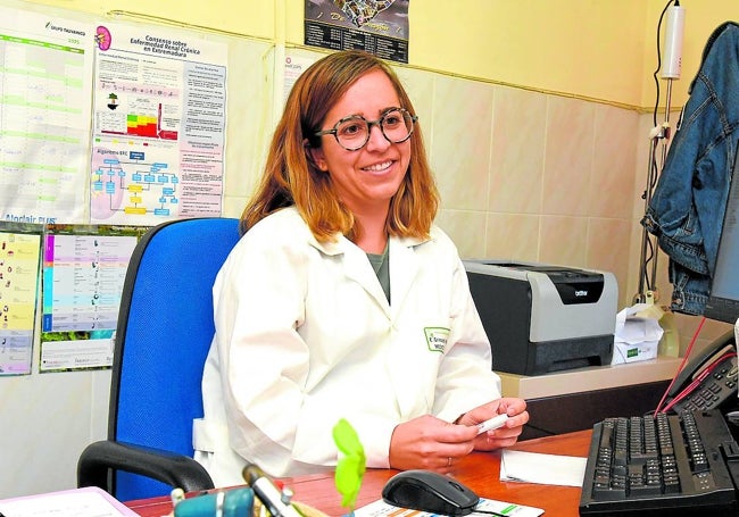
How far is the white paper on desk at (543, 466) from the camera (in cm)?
120.2
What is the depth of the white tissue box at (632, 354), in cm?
247.1
